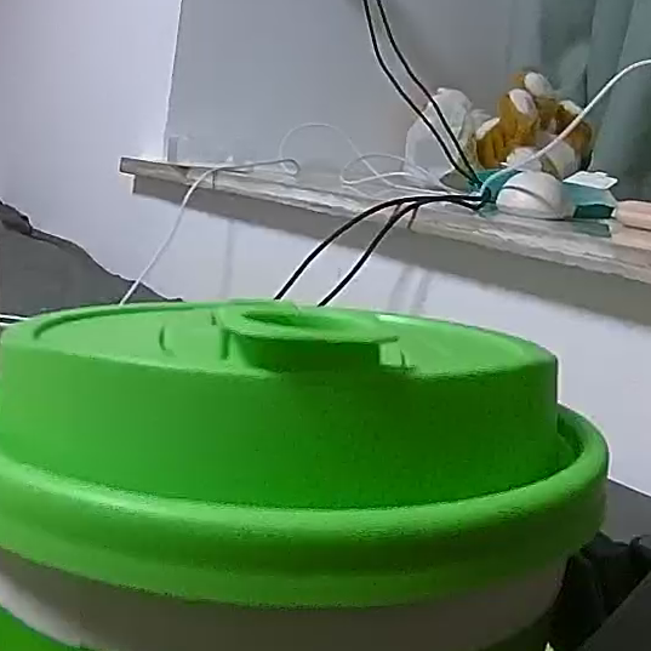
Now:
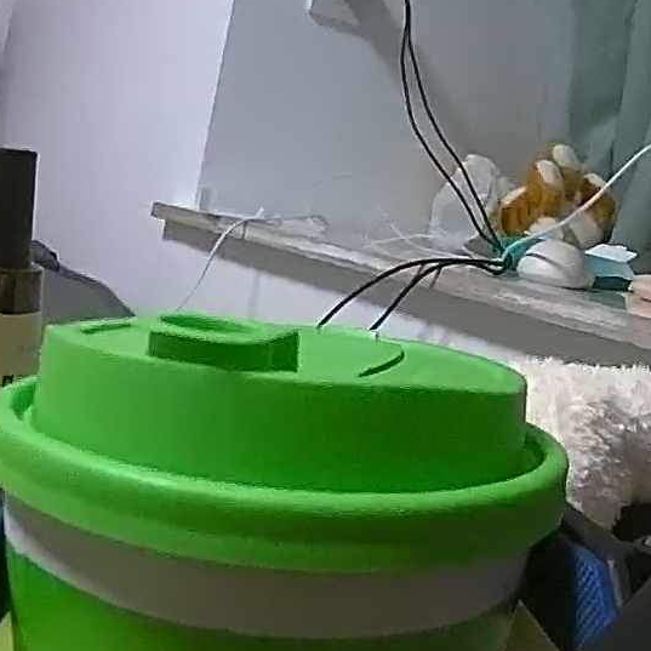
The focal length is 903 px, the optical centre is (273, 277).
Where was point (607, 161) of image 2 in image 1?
[582, 87]
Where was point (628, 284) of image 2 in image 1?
[611, 211]
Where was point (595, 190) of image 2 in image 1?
[572, 118]
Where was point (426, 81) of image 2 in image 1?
[391, 16]
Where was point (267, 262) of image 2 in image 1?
[240, 211]
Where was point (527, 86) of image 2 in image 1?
[496, 16]
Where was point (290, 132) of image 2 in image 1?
[256, 77]
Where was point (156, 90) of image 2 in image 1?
[118, 44]
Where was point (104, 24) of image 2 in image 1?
out of view
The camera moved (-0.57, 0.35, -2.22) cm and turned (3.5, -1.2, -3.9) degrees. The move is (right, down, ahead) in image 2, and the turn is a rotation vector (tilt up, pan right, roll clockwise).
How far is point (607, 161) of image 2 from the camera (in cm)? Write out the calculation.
In image 1: (582, 87)
Lens distortion: too large to triangulate
Depth ≈ 129.6 cm
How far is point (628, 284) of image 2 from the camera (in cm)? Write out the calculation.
In image 1: (611, 211)
Lens distortion: too large to triangulate
Depth ≈ 90.4 cm
